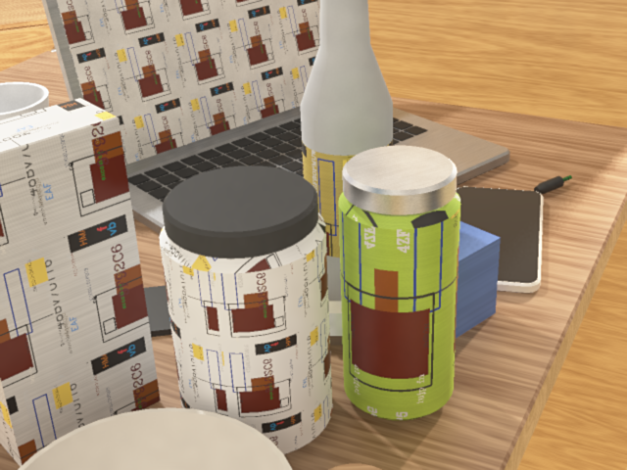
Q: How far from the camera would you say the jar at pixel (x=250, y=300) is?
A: From the viewpoint of this photo, the jar at pixel (x=250, y=300) is 46.4 centimeters away.
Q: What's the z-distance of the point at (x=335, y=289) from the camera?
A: In this image, the depth of the point at (x=335, y=289) is roughly 64.6 centimeters.
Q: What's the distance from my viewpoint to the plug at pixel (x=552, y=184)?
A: The z-distance from the camera to the plug at pixel (x=552, y=184) is 79.0 centimeters.
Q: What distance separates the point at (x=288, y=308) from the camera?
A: Seen from the camera, the point at (x=288, y=308) lies at a depth of 47.4 centimeters.
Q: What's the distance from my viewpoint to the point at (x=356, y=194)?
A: In this image, the depth of the point at (x=356, y=194) is roughly 48.4 centimeters.
